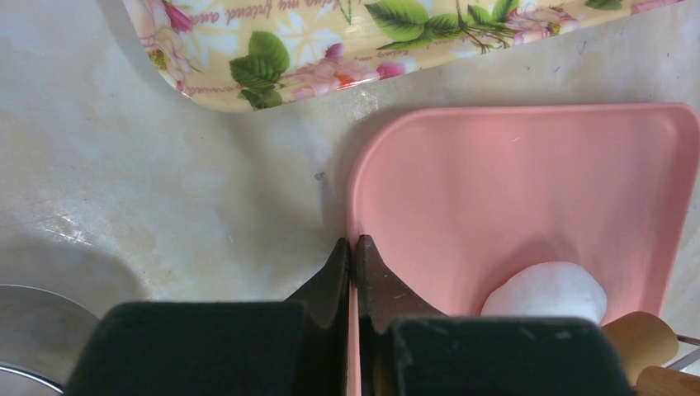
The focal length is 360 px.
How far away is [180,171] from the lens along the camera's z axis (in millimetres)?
122

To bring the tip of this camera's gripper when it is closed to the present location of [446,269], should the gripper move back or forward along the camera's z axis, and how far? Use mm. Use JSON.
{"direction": "forward", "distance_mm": 24}

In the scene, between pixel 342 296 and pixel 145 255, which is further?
pixel 145 255

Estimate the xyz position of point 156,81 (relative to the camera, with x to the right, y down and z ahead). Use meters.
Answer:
(-0.064, -0.037, 0.113)

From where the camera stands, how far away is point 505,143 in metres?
0.167

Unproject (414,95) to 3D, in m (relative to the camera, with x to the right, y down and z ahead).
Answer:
(0.024, -0.042, 0.147)

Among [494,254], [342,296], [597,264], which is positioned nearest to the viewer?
[342,296]

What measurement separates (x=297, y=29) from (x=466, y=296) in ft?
0.480

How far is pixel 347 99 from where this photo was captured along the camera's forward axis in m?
0.137

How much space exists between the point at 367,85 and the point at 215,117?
5.8 cm

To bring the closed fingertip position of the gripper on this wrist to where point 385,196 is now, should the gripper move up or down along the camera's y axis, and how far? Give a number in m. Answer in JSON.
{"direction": "up", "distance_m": 0.020}

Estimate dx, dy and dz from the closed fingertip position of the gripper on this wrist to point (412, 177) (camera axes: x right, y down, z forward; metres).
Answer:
(0.024, -0.028, 0.004)

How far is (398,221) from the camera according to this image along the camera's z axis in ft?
0.513

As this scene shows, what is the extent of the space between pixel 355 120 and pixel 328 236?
0.049 m

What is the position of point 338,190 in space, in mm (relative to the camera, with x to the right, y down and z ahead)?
(-7, -3, 145)

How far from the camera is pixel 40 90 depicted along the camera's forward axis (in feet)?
0.338

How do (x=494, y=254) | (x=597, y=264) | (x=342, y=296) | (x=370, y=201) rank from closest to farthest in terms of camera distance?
(x=342, y=296)
(x=370, y=201)
(x=494, y=254)
(x=597, y=264)

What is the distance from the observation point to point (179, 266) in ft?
0.428

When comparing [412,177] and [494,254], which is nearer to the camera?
[412,177]

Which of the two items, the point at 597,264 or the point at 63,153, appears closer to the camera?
the point at 63,153

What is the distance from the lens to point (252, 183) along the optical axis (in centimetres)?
13.2

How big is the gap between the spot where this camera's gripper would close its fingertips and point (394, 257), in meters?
0.022

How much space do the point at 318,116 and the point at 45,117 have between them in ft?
0.275

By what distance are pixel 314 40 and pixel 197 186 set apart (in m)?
0.066

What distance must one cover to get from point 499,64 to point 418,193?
0.068 metres

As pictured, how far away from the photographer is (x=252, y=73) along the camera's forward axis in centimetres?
12.0

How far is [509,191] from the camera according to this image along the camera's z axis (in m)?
0.176
